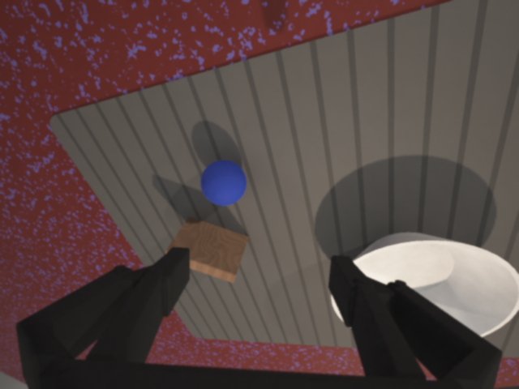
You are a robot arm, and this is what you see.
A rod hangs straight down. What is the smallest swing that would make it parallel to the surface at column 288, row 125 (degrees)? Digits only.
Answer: 90
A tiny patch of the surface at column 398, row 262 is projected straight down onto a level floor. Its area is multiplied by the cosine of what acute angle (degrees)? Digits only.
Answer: 0
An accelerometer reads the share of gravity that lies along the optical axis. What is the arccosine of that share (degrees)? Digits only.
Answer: 35
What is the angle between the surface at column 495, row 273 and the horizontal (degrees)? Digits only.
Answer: 56
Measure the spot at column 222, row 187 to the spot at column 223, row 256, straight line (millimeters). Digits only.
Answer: 81
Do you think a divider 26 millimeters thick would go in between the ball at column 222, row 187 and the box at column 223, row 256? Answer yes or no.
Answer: yes
